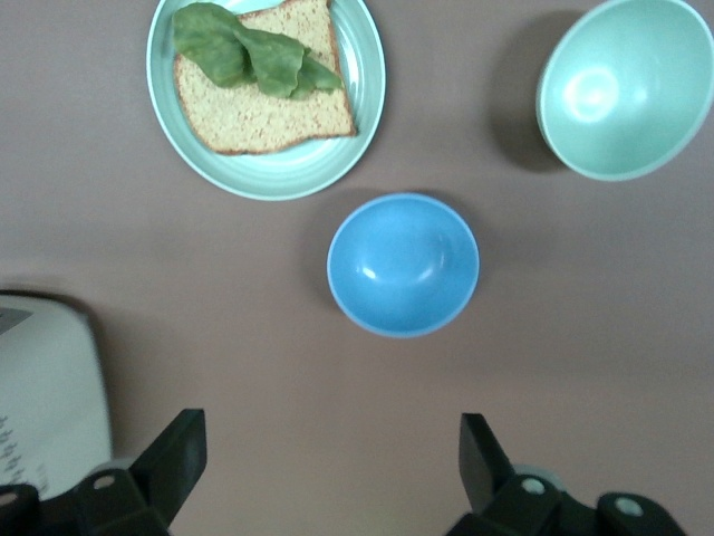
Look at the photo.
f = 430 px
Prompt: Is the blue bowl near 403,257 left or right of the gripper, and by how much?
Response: 2 inches right

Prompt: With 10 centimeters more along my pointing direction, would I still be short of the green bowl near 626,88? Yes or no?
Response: Yes

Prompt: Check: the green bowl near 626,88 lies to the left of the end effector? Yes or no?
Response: No

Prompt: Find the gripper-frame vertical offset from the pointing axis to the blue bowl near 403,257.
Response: 2 inches up

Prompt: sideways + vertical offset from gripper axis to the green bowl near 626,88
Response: 9 inches right, then 8 inches up

